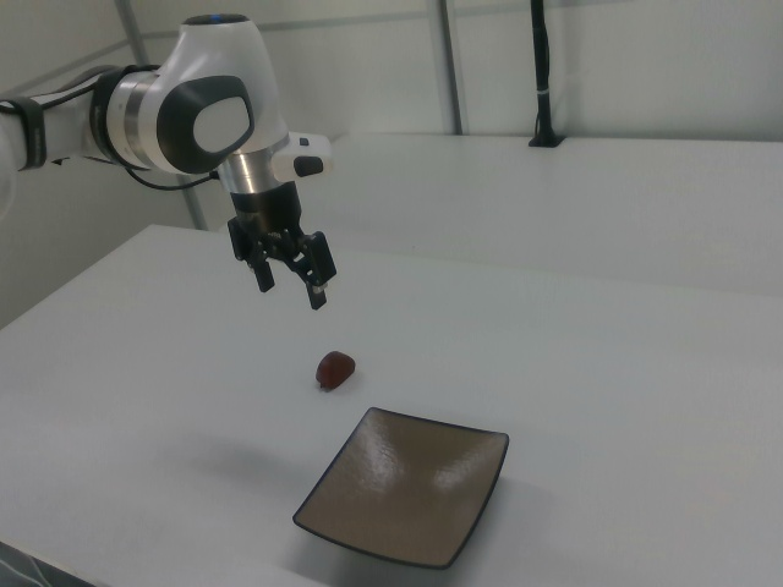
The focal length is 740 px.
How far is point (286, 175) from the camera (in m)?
0.818
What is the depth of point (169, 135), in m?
0.690
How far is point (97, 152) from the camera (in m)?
0.753
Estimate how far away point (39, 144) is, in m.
0.694
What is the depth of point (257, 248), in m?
0.902
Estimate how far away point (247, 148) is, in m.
0.788
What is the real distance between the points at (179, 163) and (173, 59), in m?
0.104
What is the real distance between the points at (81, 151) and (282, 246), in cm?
24.2
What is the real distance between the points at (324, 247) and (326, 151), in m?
0.113
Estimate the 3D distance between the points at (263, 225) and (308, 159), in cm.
9.4
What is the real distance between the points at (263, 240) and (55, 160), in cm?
25.2
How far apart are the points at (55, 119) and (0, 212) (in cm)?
18.0
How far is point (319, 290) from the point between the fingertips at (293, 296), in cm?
6.3
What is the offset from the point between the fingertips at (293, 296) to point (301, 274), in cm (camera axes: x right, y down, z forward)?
1.8, -2.7, -6.0
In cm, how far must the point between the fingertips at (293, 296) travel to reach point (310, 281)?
7.1
